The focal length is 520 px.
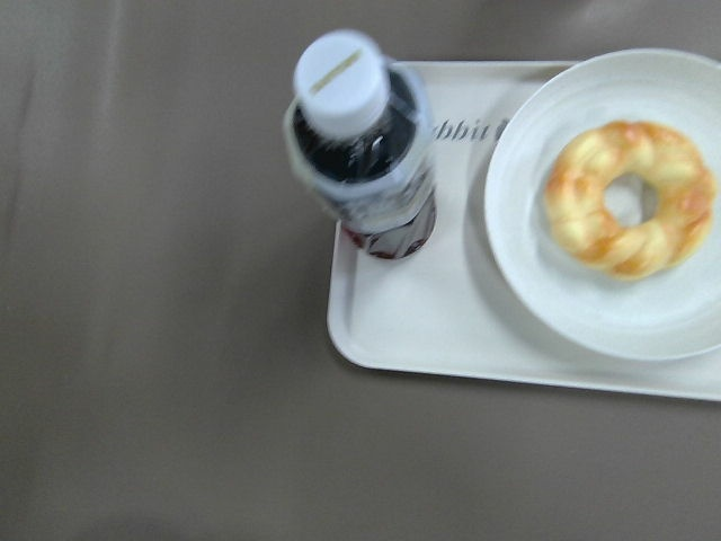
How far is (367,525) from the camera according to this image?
335 millimetres

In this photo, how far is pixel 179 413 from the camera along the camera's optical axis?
36.3 centimetres

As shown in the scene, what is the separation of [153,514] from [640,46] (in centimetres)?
46.1

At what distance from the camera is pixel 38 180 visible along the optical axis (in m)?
0.403

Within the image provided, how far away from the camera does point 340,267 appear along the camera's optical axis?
14.11 inches

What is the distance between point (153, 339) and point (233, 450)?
3.83 inches

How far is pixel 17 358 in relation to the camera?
1.264ft

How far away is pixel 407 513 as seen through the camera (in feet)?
1.094

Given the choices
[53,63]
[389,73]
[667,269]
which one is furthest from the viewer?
[53,63]

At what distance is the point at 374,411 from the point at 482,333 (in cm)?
8.8

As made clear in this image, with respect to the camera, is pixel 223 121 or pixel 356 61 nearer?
pixel 356 61

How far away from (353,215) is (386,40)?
0.188 meters

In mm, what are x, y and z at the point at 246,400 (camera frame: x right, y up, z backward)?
(-79, -91, -358)

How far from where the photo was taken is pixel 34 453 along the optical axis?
0.373 m

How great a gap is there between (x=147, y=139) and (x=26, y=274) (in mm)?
137

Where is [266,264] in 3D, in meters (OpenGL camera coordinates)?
(-0.068, 0.003, -0.369)

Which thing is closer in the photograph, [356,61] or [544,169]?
[356,61]

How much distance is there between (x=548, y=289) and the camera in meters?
0.338

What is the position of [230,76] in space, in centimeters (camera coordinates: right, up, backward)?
(-9.9, 14.5, -39.3)

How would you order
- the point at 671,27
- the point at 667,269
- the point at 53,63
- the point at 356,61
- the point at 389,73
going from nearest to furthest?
the point at 356,61 → the point at 389,73 → the point at 667,269 → the point at 671,27 → the point at 53,63

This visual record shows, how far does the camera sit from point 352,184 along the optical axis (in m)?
0.227

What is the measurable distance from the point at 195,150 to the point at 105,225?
8.8 centimetres
